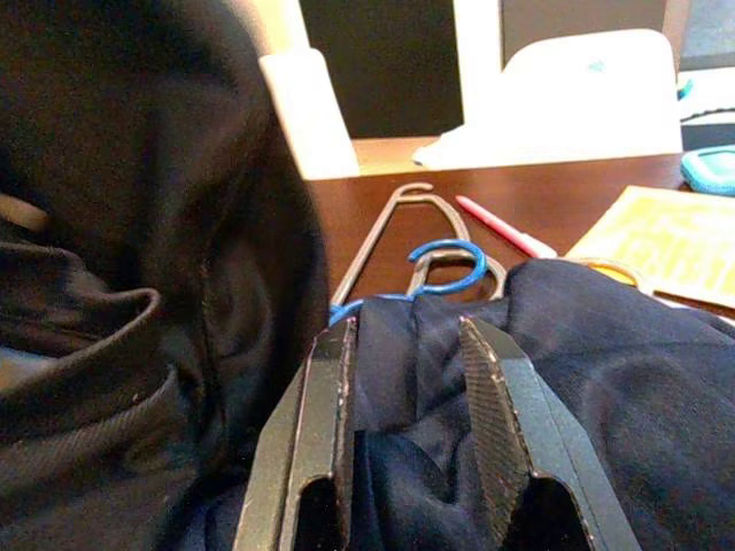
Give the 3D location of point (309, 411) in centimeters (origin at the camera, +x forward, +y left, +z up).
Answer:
(7.7, 0.9, -2.3)

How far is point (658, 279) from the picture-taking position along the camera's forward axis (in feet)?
0.927

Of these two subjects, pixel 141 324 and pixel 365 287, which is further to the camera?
pixel 365 287

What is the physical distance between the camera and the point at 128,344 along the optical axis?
9.5 centimetres

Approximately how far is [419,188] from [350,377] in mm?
397

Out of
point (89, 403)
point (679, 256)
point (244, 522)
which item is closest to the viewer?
point (244, 522)

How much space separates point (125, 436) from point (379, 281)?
25.4 centimetres

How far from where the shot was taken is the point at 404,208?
1.428ft

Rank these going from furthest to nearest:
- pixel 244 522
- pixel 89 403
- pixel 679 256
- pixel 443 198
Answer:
pixel 443 198 > pixel 679 256 > pixel 89 403 > pixel 244 522

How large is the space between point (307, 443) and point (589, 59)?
2.971 ft

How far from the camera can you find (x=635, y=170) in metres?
0.406

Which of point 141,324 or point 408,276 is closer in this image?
point 141,324

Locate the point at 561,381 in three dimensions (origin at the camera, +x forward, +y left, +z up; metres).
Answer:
(0.126, -0.052, -0.030)

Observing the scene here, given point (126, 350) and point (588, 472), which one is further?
point (126, 350)

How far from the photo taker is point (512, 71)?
842 millimetres

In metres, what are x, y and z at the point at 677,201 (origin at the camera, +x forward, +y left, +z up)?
(0.343, -0.229, 0.051)

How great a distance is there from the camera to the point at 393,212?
433 millimetres

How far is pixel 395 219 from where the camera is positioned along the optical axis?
0.421 metres

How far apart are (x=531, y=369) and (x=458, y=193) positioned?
0.367m

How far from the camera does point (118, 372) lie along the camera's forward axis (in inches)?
3.74

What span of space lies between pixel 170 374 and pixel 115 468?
0.023 metres

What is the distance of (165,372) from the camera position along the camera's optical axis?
0.353ft

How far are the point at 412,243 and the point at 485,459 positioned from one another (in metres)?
0.299
